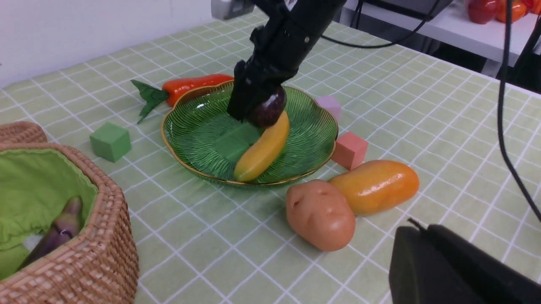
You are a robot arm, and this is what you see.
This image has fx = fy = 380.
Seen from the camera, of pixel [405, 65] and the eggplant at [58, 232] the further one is pixel [405, 65].
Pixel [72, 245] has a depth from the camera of 267 mm.
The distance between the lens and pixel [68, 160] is 347 mm.
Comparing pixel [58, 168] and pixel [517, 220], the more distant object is pixel [517, 220].
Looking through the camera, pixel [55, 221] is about 348 mm away.
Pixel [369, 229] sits 464 mm from the camera.
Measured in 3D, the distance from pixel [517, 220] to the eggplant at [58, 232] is 532 mm.
